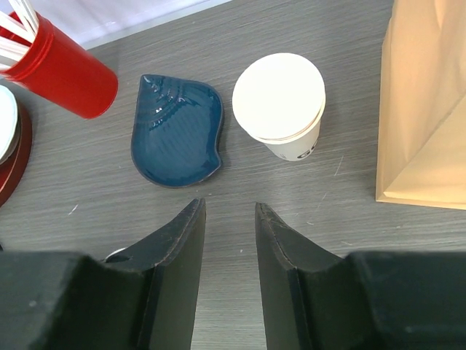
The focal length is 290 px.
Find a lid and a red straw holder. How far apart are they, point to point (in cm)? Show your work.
Lid: at (279, 94), depth ~ 27.3 cm
Red straw holder: at (57, 69), depth ~ 41.8 cm
Difference across the image ~ 31.5 cm
Depth difference = 41.8 - 27.3 = 14.5 cm
Straight-line distance = sqrt(difference across the image**2 + depth difference**2) = sqrt(31.5**2 + 14.5**2) = 34.7 cm
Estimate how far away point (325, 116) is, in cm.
38.1
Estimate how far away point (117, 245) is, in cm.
44.0
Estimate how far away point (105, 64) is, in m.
0.547
